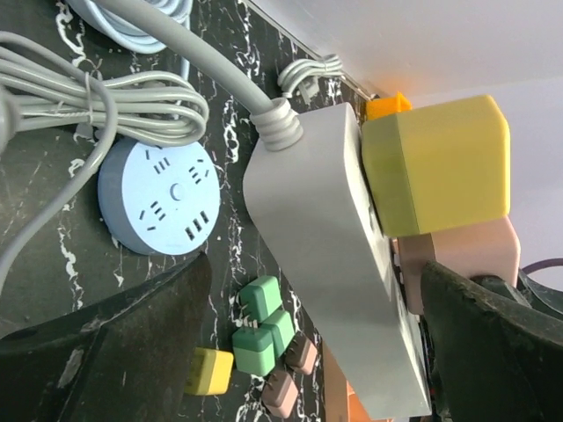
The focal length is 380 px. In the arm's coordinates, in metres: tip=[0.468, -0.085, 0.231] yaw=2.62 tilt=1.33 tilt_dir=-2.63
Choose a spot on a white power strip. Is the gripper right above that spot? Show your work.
White power strip: at (310, 208)
Going straight down, the gripper lands at: (311, 259)
Gap right in the image ≈ -0.039 m
Gap up in the image ≈ 0.014 m
Image right, in the arm's axes = (cos(yaw), sin(yaw)) = (cos(2.62), sin(2.62)) = (-0.867, 0.498)
Image up, in the arm's axes = (-sin(yaw), cos(yaw)) = (-0.498, -0.867)
Move = gap right × image right + gap up × image up = -0.039 × (-0.867, 0.498) + 0.014 × (-0.498, -0.867) = (0.027, -0.032) m
New position = tip + move = (0.468, -0.085) + (0.027, -0.032) = (0.495, -0.117) m
Distance to move = √(0.027² + (-0.032)²) = 0.042 m
Lined up (within 0.02 m)? 0.042 ≥ 0.02, so no
